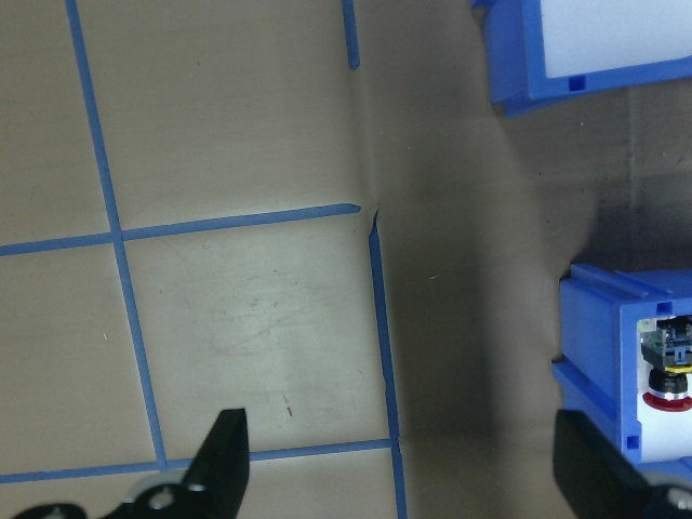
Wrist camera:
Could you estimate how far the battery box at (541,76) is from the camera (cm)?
About 30.6 cm from the camera.
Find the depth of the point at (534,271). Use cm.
That's 46.6 cm.
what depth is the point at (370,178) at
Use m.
I'd estimate 0.455 m.
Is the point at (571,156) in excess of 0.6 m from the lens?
No
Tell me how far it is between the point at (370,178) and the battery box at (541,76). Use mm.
Roughly 183 mm in a straight line.
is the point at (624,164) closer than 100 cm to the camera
Yes
